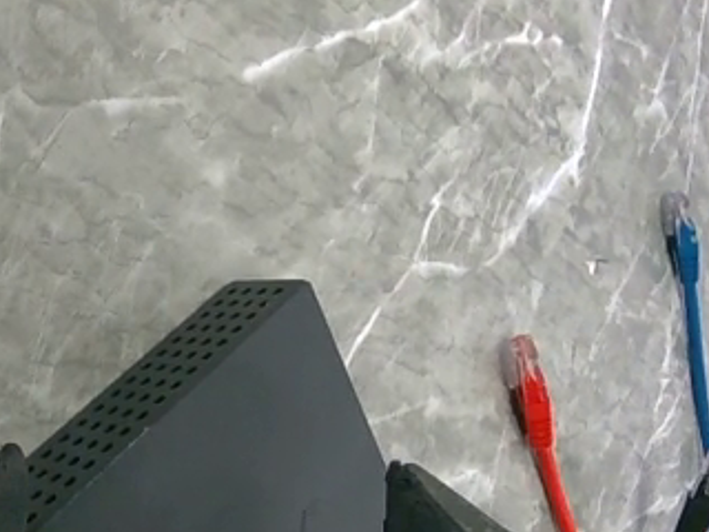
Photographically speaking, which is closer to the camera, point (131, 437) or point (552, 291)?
point (131, 437)

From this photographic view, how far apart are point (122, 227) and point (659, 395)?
0.311 meters

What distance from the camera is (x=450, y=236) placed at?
11.29 inches

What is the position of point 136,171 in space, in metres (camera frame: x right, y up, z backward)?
(-0.048, 0.021, -0.191)

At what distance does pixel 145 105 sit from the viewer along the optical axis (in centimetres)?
19.3

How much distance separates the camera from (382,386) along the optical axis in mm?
257

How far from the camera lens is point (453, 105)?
0.948ft

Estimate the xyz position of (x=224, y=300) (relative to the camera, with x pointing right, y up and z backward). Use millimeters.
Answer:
(-30, -8, -200)

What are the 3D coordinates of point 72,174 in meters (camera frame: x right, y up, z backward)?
(-0.059, 0.019, -0.178)

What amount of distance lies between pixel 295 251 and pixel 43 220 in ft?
0.247

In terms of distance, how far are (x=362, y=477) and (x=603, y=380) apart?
19.4 centimetres

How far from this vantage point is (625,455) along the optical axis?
393 millimetres

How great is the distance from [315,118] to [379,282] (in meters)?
0.051

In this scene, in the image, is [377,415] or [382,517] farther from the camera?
[377,415]

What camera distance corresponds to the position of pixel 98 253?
0.182 metres

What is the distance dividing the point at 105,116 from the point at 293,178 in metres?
0.059

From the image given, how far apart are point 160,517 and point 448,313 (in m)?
0.146

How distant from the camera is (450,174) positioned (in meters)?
0.287

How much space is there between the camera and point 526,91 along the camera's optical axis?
0.326 meters

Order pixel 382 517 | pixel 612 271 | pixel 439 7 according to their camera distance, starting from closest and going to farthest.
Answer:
pixel 382 517, pixel 439 7, pixel 612 271

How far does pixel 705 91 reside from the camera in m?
0.466

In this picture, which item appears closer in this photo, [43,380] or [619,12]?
[43,380]

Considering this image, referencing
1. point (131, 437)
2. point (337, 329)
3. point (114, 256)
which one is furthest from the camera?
point (337, 329)
